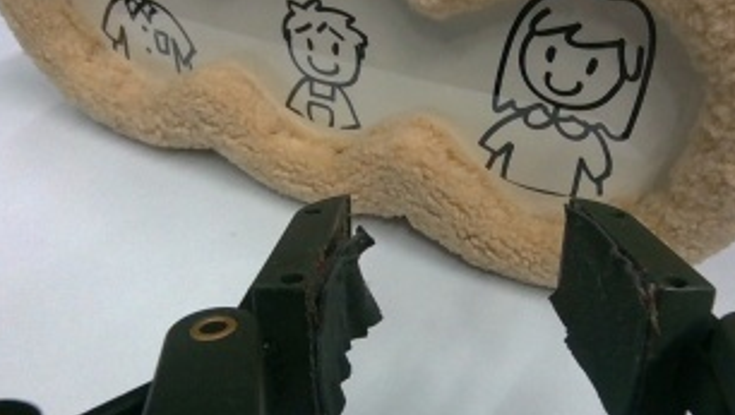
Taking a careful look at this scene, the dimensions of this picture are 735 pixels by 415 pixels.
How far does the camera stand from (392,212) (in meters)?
0.200

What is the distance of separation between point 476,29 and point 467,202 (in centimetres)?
5.8

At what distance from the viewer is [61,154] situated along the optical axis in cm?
24.3

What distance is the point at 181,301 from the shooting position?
19.1cm

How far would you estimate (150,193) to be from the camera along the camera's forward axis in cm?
22.6

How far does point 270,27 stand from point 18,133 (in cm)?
14.1

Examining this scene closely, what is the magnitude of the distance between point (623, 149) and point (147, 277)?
173 millimetres

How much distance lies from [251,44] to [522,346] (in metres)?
0.148

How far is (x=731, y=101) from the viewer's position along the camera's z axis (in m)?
0.128

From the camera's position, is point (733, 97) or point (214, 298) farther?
point (214, 298)

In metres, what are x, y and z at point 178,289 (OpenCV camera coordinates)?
(-0.068, 0.030, 0.195)

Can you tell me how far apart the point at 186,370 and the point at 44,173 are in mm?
209

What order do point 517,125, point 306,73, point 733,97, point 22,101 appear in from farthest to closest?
point 22,101
point 306,73
point 517,125
point 733,97

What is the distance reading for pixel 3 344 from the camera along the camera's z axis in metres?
0.184

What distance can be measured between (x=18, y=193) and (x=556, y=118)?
216 millimetres

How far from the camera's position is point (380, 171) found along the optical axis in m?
0.193

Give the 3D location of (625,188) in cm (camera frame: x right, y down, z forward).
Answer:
(8.6, -0.6, 16.6)

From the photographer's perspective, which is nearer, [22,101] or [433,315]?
[433,315]

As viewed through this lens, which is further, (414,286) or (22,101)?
(22,101)

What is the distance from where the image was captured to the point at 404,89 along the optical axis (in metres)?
0.185

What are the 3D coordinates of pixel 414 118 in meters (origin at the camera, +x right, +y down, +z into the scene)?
(0.017, -0.032, 0.187)

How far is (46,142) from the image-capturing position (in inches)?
9.77

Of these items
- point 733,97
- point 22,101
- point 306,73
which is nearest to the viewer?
point 733,97
